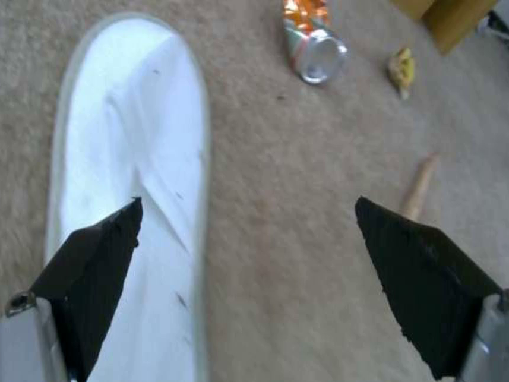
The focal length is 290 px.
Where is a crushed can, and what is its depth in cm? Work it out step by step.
Pixel: (317, 51)
Edge pixels: (288, 44), (336, 35)
Apparent span = √((336 - 288)² + (44 - 35)²) = 49 px
Physical span ≈ 6.0 cm
Depth = focal length × physical span / apparent span = 290 × 6.0 / 49 = 35.5 cm
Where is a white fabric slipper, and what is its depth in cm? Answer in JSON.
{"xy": [131, 138], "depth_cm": 17.9}
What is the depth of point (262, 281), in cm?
22.2
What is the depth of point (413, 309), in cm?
9.4
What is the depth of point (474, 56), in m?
1.001
